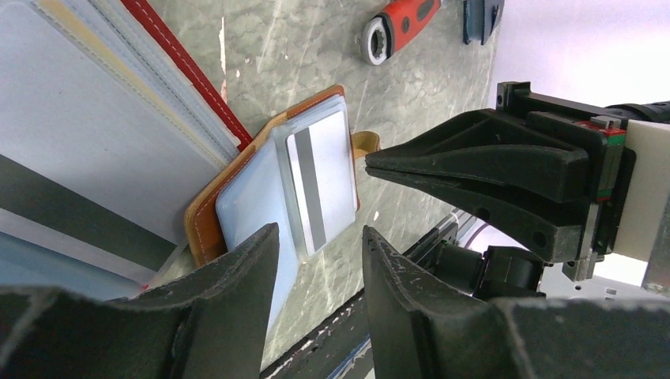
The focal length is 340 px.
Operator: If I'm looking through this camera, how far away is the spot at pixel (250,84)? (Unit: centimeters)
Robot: 17.6 centimeters
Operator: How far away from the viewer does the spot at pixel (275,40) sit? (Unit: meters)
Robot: 0.183 meters
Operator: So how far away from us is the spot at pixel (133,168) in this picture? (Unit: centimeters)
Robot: 12.0 centimeters
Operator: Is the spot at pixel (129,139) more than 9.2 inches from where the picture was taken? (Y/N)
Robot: N
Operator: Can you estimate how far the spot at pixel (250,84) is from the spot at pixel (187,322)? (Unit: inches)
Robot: 5.6 inches
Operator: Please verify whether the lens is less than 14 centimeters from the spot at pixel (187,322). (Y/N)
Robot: Y
